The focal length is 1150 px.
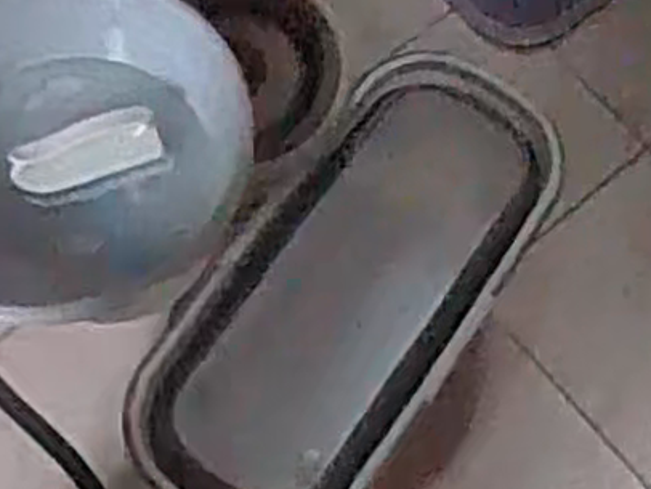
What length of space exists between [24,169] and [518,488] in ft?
2.12

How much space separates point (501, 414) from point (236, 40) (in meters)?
0.53

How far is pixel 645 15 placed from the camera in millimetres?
1518

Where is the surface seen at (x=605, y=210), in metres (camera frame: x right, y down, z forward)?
(0.365, -0.043, 1.481)

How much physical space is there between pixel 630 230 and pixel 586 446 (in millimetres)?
309

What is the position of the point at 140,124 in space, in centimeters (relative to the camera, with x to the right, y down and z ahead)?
(-18.2, -11.9, 114.4)

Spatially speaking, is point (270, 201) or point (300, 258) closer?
point (270, 201)

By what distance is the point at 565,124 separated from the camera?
160.1 cm

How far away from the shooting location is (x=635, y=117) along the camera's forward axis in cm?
158.3

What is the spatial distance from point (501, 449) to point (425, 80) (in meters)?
0.44

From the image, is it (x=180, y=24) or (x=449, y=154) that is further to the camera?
(x=449, y=154)

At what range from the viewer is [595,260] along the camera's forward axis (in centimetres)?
147.1

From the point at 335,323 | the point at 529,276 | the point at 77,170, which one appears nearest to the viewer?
the point at 77,170

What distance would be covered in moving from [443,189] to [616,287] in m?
0.30

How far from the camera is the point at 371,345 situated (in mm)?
1287

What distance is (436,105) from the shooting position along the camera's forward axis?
132.7cm

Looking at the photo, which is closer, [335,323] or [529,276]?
[335,323]

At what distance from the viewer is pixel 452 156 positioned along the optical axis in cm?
132.6

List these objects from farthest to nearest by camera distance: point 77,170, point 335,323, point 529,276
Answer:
point 529,276, point 335,323, point 77,170

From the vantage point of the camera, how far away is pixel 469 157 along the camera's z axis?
4.326ft

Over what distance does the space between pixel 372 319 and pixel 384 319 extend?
0.044 feet

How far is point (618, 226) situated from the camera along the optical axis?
1.47 metres

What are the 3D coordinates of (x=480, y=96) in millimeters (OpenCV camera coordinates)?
(178, -170, 1313)
